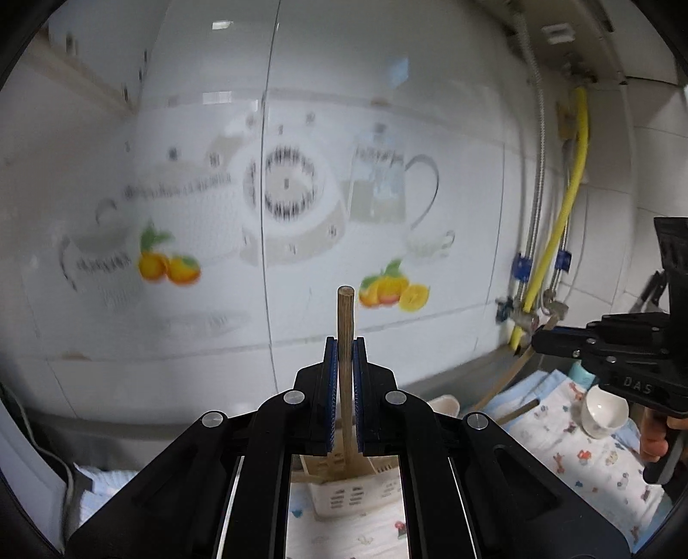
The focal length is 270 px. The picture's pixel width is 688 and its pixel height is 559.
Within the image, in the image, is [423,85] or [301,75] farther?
[423,85]

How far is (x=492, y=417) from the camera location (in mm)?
404

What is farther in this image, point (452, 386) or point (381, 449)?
point (452, 386)

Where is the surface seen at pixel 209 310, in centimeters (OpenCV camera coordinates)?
(-13.3, 3.1, 23.1)

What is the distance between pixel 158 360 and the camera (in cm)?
22.2

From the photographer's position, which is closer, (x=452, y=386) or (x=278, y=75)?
(x=278, y=75)

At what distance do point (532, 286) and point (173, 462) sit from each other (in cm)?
53.8

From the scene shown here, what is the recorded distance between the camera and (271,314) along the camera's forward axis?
257 mm

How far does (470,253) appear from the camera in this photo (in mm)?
336

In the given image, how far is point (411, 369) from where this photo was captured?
36.3 centimetres

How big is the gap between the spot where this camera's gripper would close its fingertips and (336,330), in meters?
0.163

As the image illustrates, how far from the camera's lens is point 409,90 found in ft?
0.763

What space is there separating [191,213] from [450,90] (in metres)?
0.321

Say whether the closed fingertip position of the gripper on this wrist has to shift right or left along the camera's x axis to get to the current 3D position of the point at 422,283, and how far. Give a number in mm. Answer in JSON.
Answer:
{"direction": "right", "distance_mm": 93}

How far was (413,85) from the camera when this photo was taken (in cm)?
23.3

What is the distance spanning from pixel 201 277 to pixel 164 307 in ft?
0.169

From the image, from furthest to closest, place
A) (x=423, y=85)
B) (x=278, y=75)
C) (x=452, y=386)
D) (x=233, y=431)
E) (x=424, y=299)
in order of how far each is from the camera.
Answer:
1. (x=452, y=386)
2. (x=424, y=299)
3. (x=423, y=85)
4. (x=278, y=75)
5. (x=233, y=431)

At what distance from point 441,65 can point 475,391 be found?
1.740 ft

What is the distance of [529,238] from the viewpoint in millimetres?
335

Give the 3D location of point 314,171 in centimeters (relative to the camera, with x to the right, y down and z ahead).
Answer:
(-3.0, -9.9, 22.9)

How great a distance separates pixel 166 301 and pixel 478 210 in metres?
0.384

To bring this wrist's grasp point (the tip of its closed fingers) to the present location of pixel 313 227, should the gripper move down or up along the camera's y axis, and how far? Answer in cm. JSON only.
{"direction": "up", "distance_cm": 8.3}

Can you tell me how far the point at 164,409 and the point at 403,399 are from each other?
1.038 feet

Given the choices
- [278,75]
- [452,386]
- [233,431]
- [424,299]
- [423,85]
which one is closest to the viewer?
[233,431]

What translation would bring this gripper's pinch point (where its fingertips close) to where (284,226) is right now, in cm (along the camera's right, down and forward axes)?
(-5.7, -8.2, 10.5)

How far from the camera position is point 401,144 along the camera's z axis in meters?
0.251

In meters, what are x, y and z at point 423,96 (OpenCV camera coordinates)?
(0.088, -0.207, 0.241)
